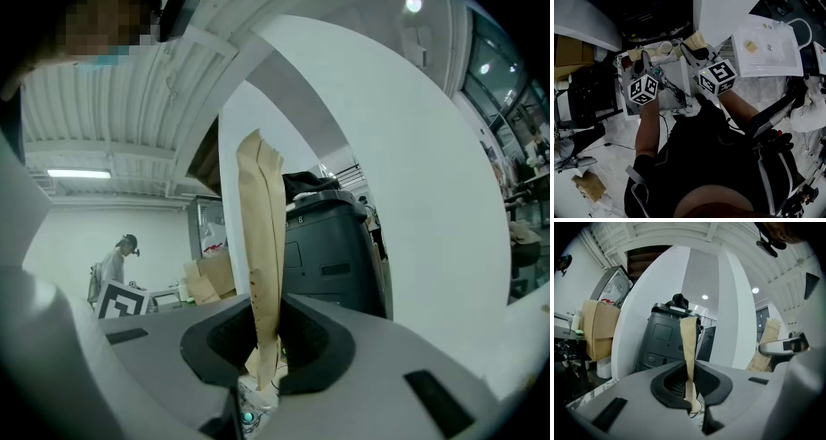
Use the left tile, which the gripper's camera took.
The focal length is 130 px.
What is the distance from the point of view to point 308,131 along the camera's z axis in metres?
4.482

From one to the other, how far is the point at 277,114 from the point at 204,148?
1.444 m

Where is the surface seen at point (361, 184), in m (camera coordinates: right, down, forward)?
(3.482, -1.432, 4.798)

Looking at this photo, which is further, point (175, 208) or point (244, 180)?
point (175, 208)

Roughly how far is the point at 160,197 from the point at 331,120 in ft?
18.797

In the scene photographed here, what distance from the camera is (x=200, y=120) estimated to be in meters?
1.193

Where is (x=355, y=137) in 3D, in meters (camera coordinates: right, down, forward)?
(0.131, -0.135, 0.182)

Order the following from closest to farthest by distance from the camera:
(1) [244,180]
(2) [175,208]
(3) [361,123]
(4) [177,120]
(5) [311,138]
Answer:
(1) [244,180] → (3) [361,123] → (4) [177,120] → (2) [175,208] → (5) [311,138]

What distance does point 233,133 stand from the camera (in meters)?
1.104

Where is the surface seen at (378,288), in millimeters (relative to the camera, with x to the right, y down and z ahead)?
(465, 301, 473)

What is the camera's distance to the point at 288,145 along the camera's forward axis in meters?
1.940

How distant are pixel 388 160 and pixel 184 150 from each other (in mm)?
2128

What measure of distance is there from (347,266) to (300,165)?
188.0 cm

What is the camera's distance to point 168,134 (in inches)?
54.22

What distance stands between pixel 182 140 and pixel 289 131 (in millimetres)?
1758

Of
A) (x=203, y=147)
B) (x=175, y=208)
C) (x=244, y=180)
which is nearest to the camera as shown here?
(x=244, y=180)

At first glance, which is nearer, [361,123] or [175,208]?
[361,123]

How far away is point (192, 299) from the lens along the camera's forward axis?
811mm

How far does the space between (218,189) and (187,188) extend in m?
0.756

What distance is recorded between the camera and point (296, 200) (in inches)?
21.60

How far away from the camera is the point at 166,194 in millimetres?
2191

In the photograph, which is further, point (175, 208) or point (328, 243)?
point (175, 208)

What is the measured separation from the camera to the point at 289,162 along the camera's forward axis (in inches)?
69.64
